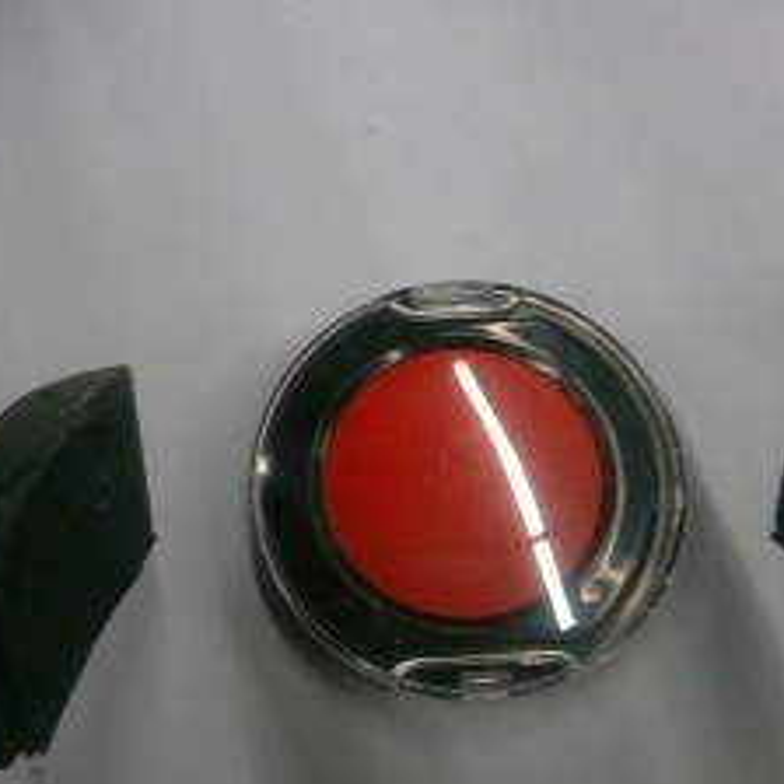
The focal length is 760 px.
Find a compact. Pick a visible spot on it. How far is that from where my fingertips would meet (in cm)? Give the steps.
Where the fingertips would meet: at (468, 464), depth: about 11.2 cm
Compact: at (467, 484), depth: about 10.9 cm
Forward = object depth - fingertip depth = 10.9 - 11.2 = -0.3 cm
Right of the fingertips: about 0.0 cm
Down from the fingertips: about 0.3 cm
Total distance = sqrt(forward^2 + right^2 + down^2) = sqrt((-0.3)^2 + 0.0^2 + 0.3^2) = 0.4 cm
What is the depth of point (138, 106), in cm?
14.5
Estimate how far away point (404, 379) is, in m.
0.114
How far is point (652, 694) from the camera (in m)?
0.104
